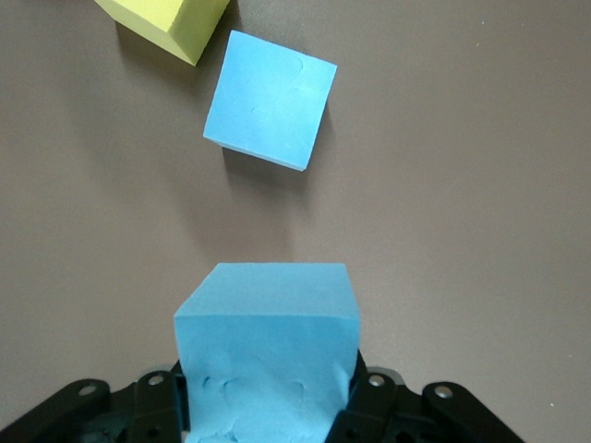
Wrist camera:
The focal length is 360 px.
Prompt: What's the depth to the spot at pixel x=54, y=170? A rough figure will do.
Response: 0.25 m.

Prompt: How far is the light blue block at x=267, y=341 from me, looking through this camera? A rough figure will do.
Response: 0.11 m.

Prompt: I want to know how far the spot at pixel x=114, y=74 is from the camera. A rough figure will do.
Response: 0.25 m.

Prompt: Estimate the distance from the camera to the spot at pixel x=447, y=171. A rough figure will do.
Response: 0.26 m.

